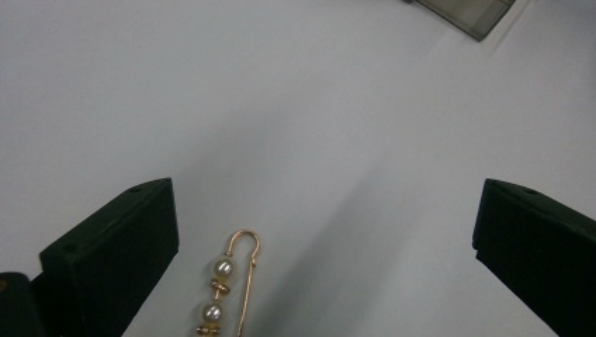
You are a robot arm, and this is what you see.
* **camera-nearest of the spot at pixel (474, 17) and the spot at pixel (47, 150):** the spot at pixel (47, 150)
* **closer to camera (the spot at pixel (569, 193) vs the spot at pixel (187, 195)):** the spot at pixel (187, 195)
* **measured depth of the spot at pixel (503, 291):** 15 centimeters
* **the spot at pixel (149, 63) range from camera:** 20 centimeters
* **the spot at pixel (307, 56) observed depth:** 21 centimeters
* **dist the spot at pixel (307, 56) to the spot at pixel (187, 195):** 13 centimeters
